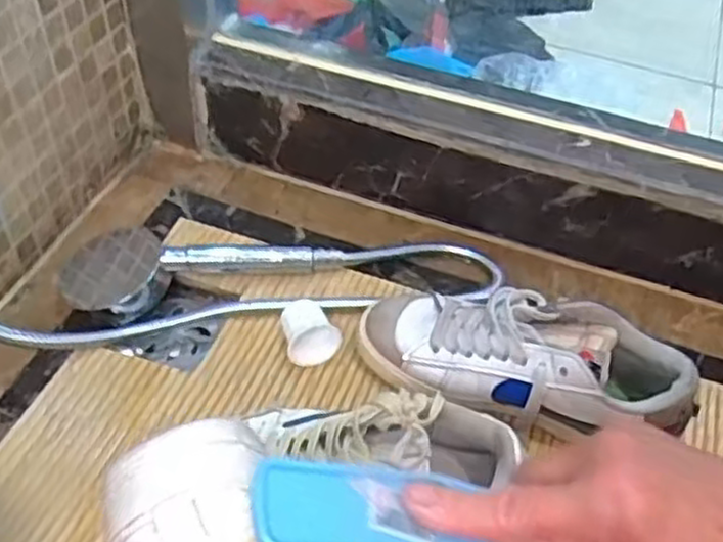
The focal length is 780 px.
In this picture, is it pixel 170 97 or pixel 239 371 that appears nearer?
pixel 239 371

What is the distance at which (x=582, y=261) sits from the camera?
822mm

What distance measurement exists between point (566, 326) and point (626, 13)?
79.1cm

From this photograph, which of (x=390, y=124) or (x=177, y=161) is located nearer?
(x=390, y=124)

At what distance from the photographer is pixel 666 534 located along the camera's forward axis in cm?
28.8

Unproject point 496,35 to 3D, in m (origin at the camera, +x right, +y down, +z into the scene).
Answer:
(0.200, -0.348, 1.143)

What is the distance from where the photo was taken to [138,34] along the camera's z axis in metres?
0.824

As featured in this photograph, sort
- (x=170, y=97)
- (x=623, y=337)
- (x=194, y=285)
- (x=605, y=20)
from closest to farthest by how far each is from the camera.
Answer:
(x=623, y=337), (x=194, y=285), (x=170, y=97), (x=605, y=20)

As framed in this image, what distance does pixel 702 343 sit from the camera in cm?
77.0

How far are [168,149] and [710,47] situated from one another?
84.5cm

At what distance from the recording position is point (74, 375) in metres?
0.671

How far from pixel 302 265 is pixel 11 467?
0.303 meters

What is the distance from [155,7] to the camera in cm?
81.7

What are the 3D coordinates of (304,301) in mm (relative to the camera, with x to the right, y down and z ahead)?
(-53, 28, 717)

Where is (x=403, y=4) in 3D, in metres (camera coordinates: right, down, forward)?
(0.057, -0.360, 1.048)

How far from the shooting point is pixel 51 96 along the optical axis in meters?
0.733

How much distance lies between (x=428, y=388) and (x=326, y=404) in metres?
0.094

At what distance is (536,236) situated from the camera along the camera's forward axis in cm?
82.3

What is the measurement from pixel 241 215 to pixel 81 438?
0.296m

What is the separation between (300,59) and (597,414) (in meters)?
0.480

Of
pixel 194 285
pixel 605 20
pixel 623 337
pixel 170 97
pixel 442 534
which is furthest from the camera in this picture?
pixel 605 20

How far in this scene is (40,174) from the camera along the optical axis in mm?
746

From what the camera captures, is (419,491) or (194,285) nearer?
(419,491)
